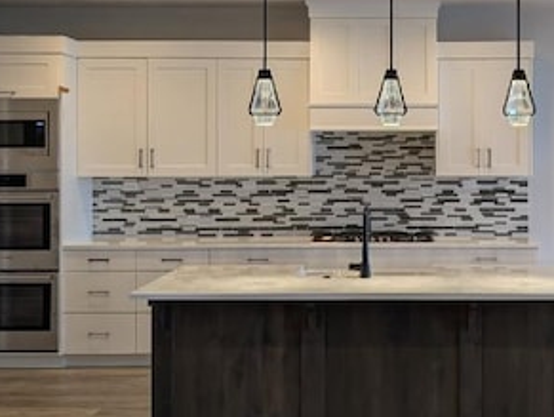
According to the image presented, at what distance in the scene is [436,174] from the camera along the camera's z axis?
6489 millimetres

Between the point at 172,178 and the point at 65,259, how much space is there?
947mm

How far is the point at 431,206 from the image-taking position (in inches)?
269

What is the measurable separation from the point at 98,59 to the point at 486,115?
2871 mm

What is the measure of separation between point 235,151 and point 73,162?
117 cm

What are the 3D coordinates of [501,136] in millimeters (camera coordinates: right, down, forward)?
(1627, -521, 6356)

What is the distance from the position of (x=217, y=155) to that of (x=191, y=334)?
238 centimetres

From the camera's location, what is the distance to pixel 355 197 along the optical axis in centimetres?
689

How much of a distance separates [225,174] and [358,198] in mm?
1037

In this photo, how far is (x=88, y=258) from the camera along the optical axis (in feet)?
21.6

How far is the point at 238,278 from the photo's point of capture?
4.65 meters

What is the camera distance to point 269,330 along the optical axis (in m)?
4.49

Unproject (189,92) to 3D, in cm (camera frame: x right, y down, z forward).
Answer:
(-64, -86, 668)

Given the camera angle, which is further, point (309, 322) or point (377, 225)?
point (377, 225)

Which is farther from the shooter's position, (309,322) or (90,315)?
(90,315)

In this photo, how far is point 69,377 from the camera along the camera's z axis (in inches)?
253

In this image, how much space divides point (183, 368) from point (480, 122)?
2.99m

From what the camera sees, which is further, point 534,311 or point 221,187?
point 221,187

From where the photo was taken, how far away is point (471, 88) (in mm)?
6353

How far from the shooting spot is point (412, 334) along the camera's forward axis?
14.5ft

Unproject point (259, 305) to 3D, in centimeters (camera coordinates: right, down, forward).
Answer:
(-8, 47, 449)
